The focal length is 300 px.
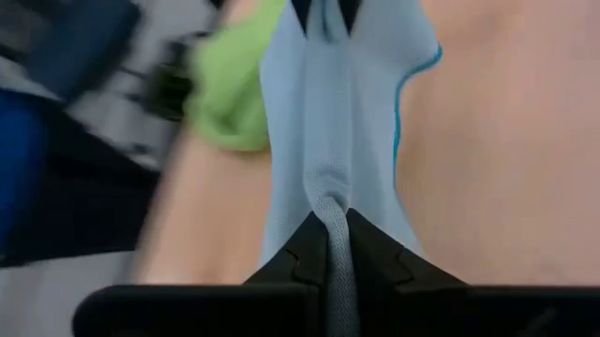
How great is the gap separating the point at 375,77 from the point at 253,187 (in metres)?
0.154

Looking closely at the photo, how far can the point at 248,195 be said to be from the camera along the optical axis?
255 mm

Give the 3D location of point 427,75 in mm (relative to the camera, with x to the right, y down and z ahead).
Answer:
(93, -70, 223)

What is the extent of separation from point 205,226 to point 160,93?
146 mm

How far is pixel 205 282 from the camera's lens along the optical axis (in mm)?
251

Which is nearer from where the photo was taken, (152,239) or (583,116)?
(583,116)

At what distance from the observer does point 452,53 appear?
220mm

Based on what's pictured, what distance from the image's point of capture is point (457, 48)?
219mm

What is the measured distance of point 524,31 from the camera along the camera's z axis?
20.5cm

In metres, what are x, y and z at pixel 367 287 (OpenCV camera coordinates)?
(0.016, 0.028, 0.072)

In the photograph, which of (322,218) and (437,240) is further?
(437,240)

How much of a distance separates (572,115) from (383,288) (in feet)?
0.661

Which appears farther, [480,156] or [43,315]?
[43,315]

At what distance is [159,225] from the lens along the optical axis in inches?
11.13

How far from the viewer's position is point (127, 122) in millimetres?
1381

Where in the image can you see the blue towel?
(327, 111)

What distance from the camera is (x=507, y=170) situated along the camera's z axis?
190mm

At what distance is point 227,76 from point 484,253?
0.225m
